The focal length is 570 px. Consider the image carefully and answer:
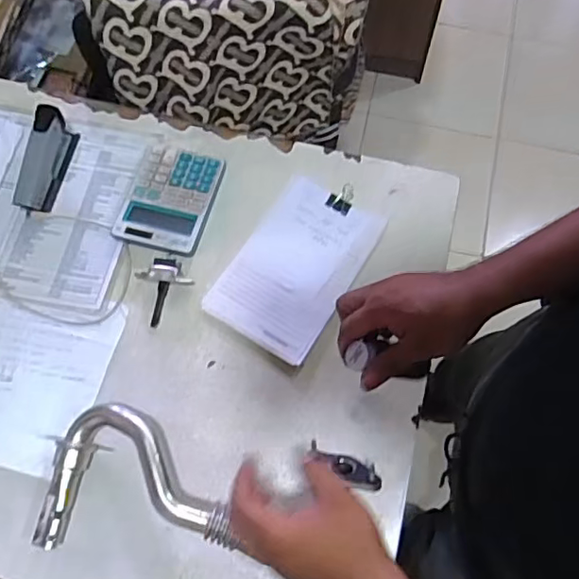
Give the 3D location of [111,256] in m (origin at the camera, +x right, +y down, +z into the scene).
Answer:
(-0.225, -0.041, 0.739)

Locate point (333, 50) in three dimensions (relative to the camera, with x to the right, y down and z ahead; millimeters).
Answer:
(61, -324, 781)

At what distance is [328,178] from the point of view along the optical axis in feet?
2.488

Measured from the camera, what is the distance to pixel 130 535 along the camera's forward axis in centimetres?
63.0

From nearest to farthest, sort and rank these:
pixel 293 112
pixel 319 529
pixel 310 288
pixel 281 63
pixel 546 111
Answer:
pixel 319 529 → pixel 310 288 → pixel 281 63 → pixel 293 112 → pixel 546 111

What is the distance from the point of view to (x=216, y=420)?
2.173 feet

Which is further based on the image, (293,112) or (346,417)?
(293,112)

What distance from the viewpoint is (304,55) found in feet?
2.624

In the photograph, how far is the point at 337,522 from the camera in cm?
44.4

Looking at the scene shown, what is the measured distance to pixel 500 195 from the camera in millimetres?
1711

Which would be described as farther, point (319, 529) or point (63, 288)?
point (63, 288)

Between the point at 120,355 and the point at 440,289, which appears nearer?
the point at 440,289

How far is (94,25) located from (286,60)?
0.250 metres

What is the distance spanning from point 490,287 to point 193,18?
20.42 inches

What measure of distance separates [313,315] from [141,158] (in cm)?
32.3

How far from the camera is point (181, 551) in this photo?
621mm

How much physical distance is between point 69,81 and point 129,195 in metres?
0.770

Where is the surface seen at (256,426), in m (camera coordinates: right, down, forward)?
(-0.038, 0.159, 0.659)

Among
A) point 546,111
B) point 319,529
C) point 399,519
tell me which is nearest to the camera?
point 319,529

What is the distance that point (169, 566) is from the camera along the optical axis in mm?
619

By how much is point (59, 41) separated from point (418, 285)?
1.246 m

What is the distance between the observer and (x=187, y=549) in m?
0.622

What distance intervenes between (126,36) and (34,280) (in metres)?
0.331
